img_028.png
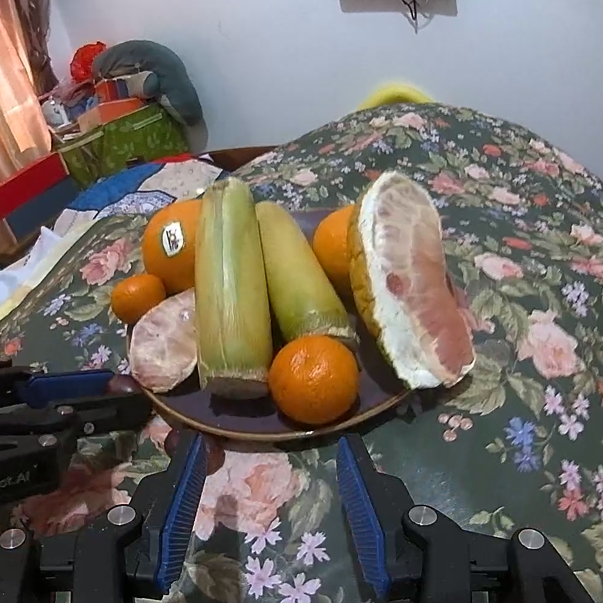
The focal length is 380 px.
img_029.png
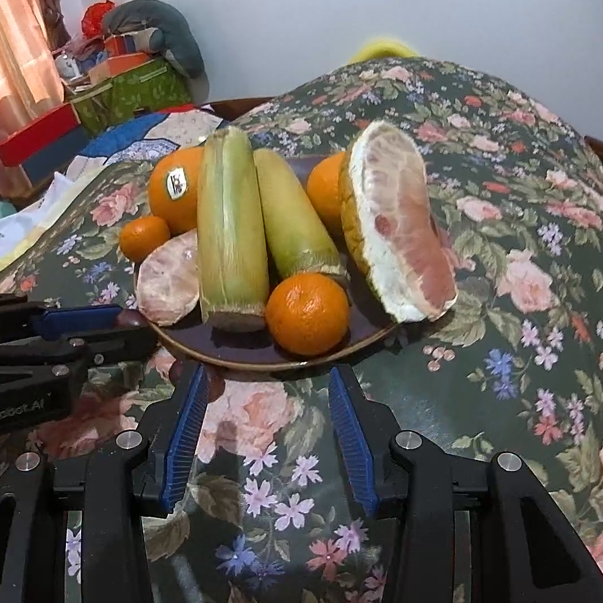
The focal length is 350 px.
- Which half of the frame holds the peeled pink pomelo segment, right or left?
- Left
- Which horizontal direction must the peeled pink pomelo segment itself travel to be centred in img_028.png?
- Right
